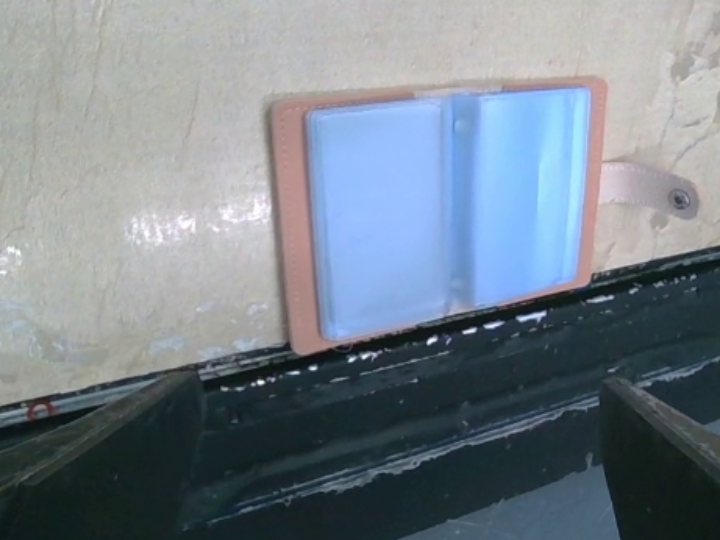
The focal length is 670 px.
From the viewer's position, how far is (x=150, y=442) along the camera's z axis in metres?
0.123

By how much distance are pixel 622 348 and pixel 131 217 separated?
267mm

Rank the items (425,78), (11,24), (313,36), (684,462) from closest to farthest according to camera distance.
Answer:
(684,462) → (11,24) → (313,36) → (425,78)

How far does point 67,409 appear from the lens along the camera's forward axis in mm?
263

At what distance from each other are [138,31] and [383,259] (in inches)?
4.83

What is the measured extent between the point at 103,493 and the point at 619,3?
0.953 ft

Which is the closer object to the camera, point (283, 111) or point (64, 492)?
point (64, 492)

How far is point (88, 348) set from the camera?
258 mm

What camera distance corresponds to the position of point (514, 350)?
0.337 metres

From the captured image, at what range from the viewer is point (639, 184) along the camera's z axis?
12.90 inches

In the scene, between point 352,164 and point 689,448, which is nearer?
point 689,448

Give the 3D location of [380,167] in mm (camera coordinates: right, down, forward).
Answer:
(9, -40, 266)

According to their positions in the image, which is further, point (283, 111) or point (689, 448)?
point (283, 111)

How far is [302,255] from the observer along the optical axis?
10.75 inches

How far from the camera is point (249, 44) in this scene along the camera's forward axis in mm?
242

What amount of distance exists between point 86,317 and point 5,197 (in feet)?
0.163

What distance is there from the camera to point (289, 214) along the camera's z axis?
0.871 feet

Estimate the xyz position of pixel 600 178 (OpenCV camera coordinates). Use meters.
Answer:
(0.118, -0.045, 0.318)

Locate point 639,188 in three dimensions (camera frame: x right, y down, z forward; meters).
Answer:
(0.143, -0.042, 0.329)

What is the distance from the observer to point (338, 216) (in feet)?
0.875

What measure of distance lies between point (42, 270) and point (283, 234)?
84mm

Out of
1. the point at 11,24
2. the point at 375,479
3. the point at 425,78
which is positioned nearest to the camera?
the point at 11,24

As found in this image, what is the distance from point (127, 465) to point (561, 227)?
0.246 meters
